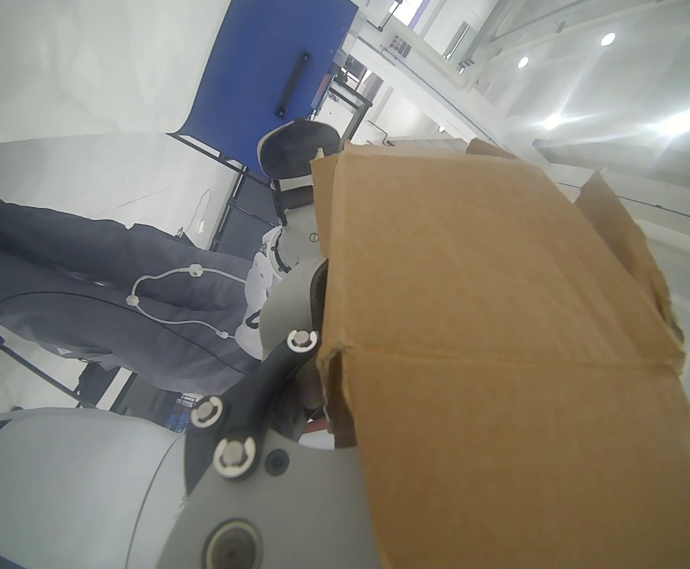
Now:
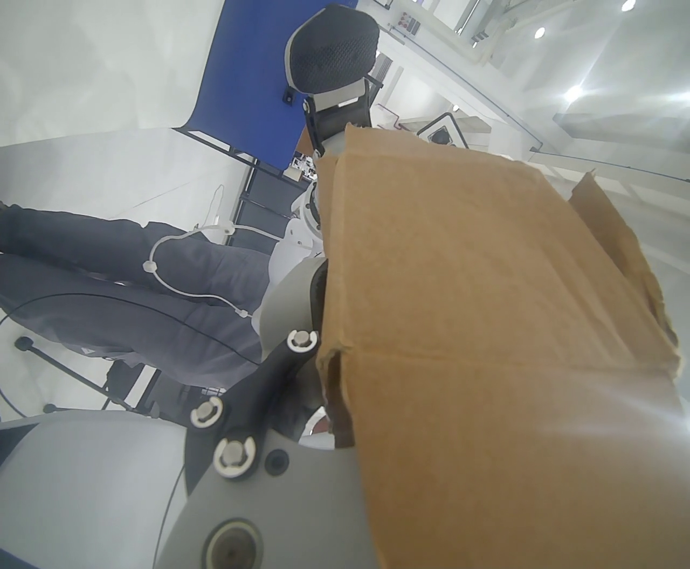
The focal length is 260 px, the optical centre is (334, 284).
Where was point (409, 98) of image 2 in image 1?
[397, 117]
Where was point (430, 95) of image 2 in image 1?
[418, 116]
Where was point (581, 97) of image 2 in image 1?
[560, 125]
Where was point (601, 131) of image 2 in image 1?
[578, 157]
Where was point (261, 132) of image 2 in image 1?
[253, 142]
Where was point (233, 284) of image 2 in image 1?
[216, 290]
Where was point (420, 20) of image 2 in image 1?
[411, 44]
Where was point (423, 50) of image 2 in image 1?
[412, 72]
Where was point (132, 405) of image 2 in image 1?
[105, 409]
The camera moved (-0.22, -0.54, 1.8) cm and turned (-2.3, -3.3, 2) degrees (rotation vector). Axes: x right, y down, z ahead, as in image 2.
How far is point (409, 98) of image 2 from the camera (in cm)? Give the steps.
In image 1: (397, 117)
Lens distortion: small
With the camera's turn undone = (397, 117) rotated by (2.3, 3.3, -2) degrees = (409, 97)
Parallax in y = 97 - 98 = -1 px, too small to triangulate
Depth by eye ≈ 586.7 cm
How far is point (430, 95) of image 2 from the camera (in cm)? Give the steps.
In image 1: (418, 116)
Lens distortion: too large to triangulate
Depth by eye ≈ 572.0 cm
